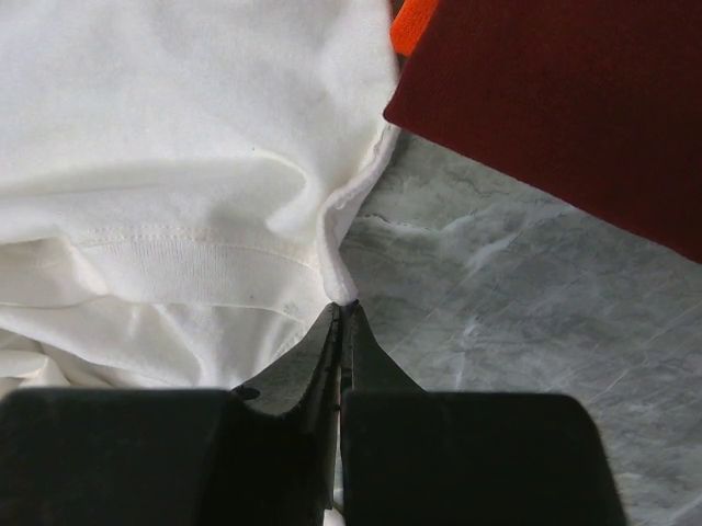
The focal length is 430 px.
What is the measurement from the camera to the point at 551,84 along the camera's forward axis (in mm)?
85

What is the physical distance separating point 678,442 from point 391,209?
0.531 feet

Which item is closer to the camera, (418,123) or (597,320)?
(418,123)

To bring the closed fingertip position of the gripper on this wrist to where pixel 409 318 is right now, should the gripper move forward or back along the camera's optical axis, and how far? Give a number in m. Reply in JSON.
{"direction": "forward", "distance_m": 0.027}

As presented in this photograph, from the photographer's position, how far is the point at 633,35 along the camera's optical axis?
0.078 meters

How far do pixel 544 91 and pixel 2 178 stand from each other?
0.648 feet

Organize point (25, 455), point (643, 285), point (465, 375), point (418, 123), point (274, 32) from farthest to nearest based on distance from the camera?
point (465, 375) > point (643, 285) > point (274, 32) > point (418, 123) > point (25, 455)

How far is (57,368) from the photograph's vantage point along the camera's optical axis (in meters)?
0.220

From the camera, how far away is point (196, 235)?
16.4cm

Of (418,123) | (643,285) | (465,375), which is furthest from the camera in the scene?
(465,375)

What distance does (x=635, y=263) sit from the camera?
5.81 inches

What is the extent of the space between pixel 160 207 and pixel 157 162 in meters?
0.017

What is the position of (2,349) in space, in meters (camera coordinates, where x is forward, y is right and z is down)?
(0.213, -0.178, 0.044)

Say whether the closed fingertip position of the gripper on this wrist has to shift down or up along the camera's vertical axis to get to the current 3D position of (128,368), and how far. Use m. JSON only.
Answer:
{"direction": "down", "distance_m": 0.033}

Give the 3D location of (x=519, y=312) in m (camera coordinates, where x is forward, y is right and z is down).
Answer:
(0.166, 0.061, 0.020)

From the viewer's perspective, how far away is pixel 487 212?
0.148 metres

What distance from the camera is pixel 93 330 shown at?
7.73 inches

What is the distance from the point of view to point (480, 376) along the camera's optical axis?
0.606ft

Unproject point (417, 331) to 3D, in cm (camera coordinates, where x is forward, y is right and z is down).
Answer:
(17.9, 2.4, 2.9)

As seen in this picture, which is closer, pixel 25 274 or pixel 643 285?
pixel 643 285

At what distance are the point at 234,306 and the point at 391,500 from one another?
161 mm

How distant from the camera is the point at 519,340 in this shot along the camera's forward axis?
0.172m

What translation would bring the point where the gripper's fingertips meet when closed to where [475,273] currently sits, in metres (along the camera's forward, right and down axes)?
(0.011, 0.048, -0.014)

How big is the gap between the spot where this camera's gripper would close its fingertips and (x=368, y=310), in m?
0.030

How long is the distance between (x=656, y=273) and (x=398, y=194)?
0.093 metres

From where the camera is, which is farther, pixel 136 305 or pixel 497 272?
pixel 136 305

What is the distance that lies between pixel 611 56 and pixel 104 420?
97mm
